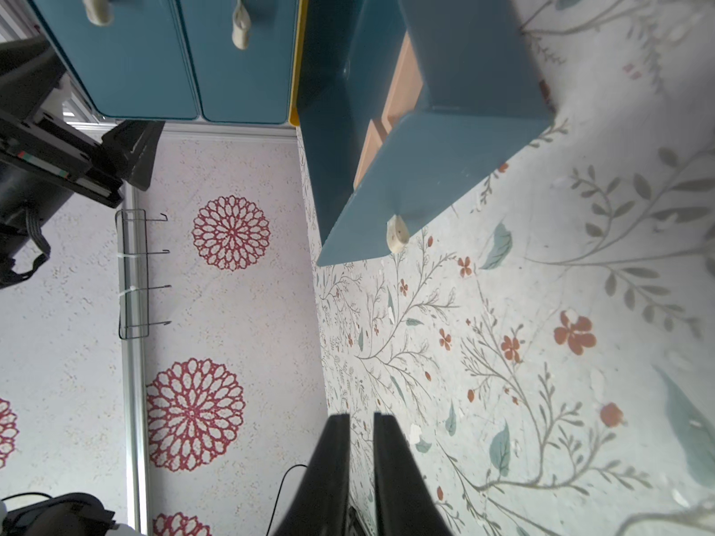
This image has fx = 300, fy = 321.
Prompt: Along the viewing direction, how far away is the point at (179,283)?
(a) 671mm (b) 427mm
Response: a

Prompt: Between the point at (112,453) and the point at (117,47), which is nearer the lens?
(a) the point at (117,47) (b) the point at (112,453)
Response: a

Prompt: does the point at (710,320) exceed 40mm in distance from the camera
(a) Yes (b) No
Response: a

Prompt: How far back from the lens is the point at (105,390)?
(a) 603mm (b) 1014mm (c) 1706mm (d) 2870mm
Response: a

Prompt: Depth estimate for the point at (515,109), please.
(a) 251mm (b) 114mm
Response: b

